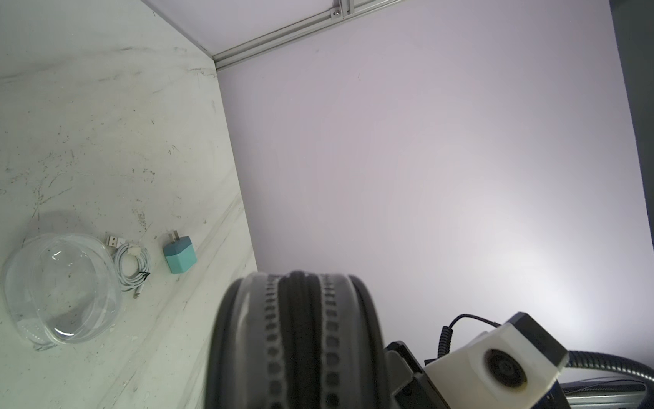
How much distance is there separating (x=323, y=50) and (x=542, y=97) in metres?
0.550

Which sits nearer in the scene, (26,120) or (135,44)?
(26,120)

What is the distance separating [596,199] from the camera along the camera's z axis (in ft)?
2.201

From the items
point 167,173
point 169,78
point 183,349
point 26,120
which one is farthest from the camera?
point 169,78

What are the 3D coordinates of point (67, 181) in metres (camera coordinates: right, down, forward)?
(-0.303, -0.025, 0.278)

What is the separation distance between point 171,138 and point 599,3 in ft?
3.179

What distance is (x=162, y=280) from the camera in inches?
15.30

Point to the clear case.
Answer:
[60, 290]

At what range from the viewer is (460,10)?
661 millimetres

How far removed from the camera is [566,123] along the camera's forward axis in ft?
2.171

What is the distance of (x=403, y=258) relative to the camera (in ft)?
2.444

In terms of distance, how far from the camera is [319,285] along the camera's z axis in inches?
3.18

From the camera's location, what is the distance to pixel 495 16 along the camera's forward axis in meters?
0.654

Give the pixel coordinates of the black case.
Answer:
[299,349]

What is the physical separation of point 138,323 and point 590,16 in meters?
1.055

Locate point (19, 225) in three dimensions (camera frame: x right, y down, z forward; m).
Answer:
(-0.300, 0.019, 0.228)

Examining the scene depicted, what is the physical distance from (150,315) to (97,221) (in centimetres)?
14.4

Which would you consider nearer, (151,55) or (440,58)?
(151,55)

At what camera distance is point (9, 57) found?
0.241 metres
